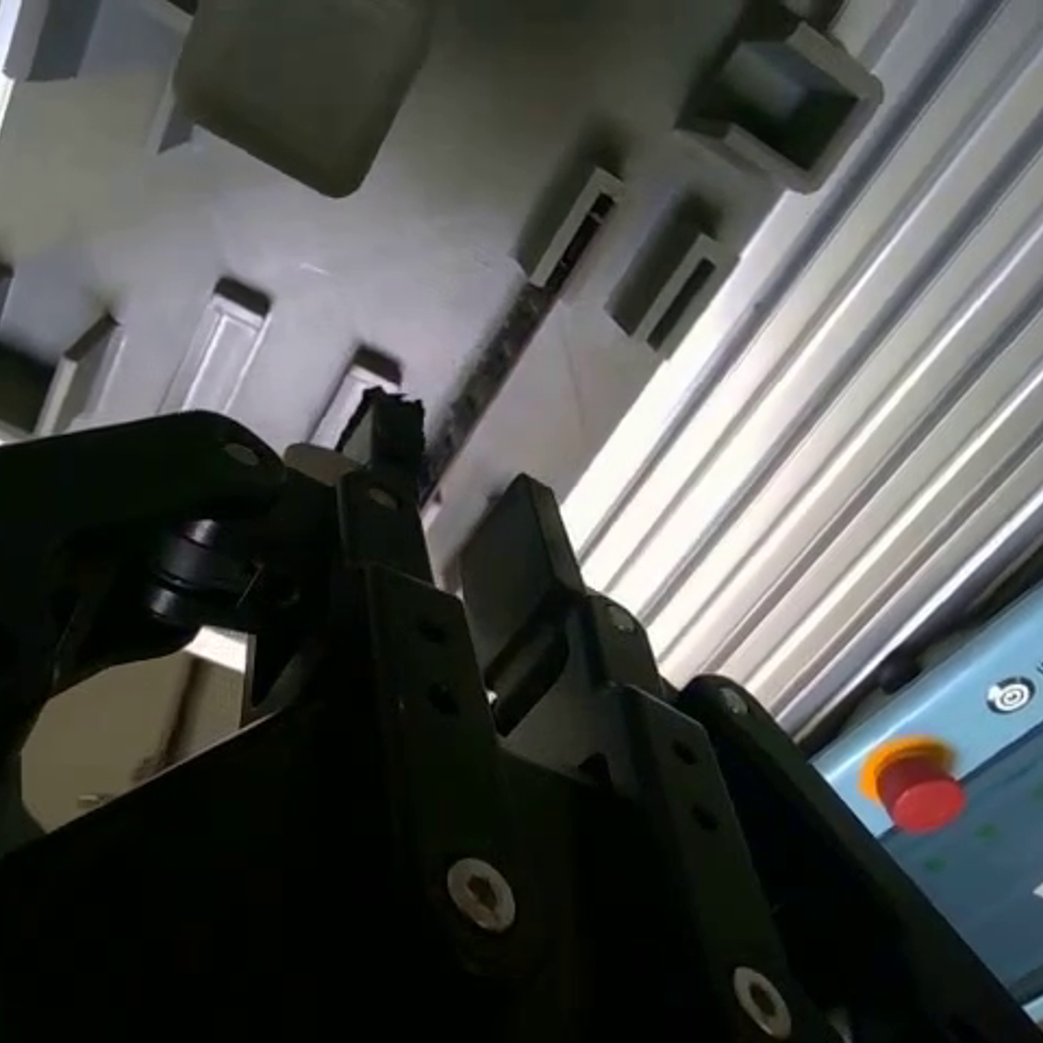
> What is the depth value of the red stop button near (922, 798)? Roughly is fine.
~13 inches
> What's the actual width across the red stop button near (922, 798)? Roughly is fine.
~1 inch
